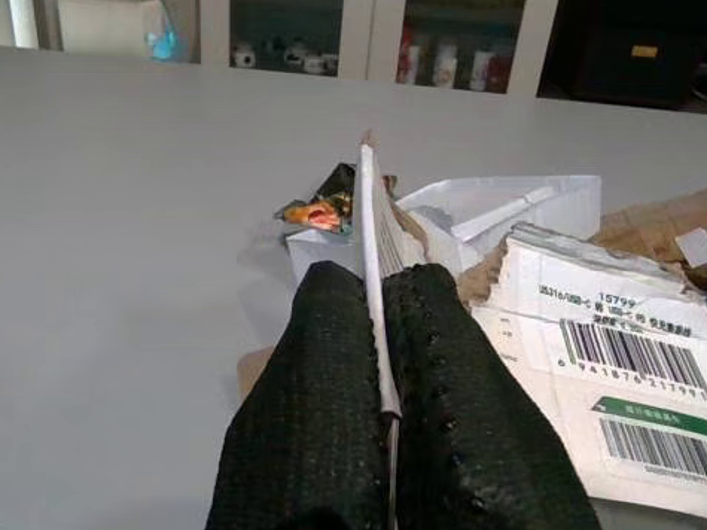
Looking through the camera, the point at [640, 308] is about 0.179 m away.
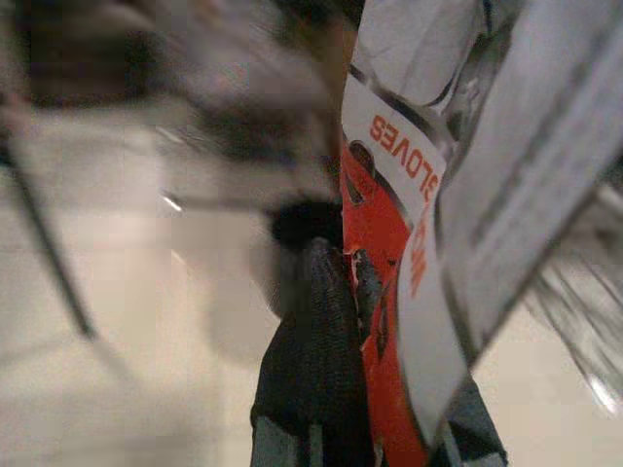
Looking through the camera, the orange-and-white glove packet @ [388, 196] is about 0.078 m away.
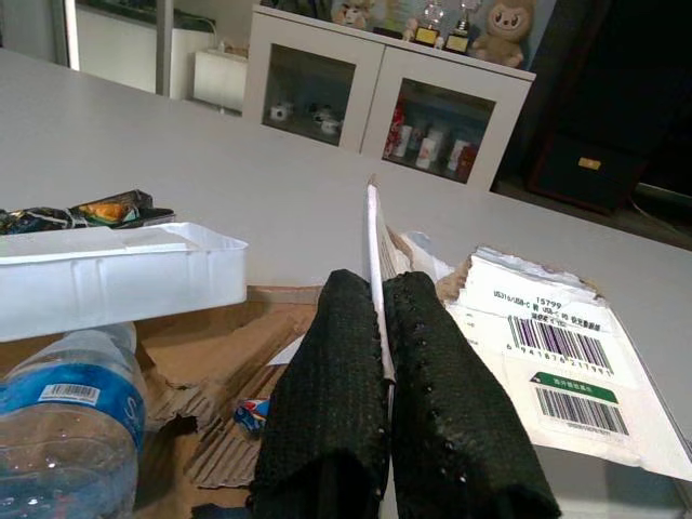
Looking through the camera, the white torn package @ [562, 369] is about 0.149 m away.
